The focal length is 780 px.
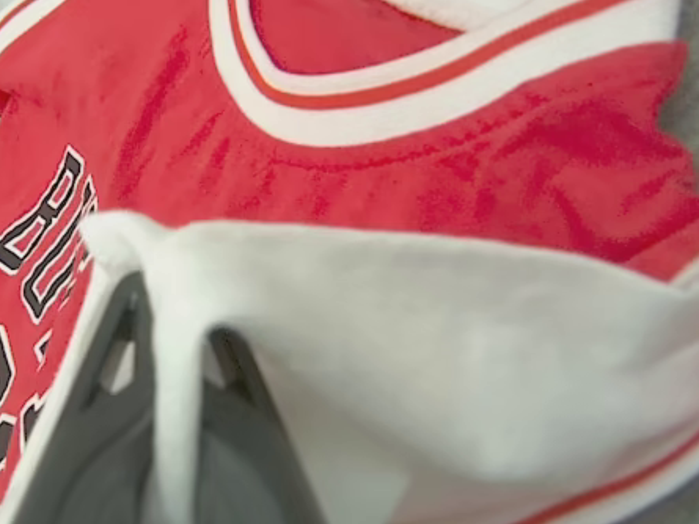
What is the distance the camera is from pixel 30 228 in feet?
0.960

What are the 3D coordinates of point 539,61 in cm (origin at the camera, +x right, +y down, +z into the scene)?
(3.4, -3.8, 15.8)

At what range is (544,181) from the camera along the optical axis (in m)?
0.157

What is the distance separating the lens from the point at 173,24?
0.248 metres

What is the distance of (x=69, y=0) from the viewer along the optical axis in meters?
0.293

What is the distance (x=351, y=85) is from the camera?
0.189 m

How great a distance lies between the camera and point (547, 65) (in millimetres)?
157

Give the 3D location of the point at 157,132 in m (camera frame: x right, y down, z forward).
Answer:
(-0.059, -0.041, 0.238)

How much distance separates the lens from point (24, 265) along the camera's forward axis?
0.948ft

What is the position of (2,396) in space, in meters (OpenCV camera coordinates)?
(-0.128, 0.052, 0.274)

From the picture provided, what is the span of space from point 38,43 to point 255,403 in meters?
0.265

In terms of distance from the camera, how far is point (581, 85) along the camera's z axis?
0.152 meters

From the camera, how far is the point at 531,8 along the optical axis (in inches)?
6.41

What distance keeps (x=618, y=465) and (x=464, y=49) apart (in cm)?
8.4

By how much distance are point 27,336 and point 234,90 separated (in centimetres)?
13.0
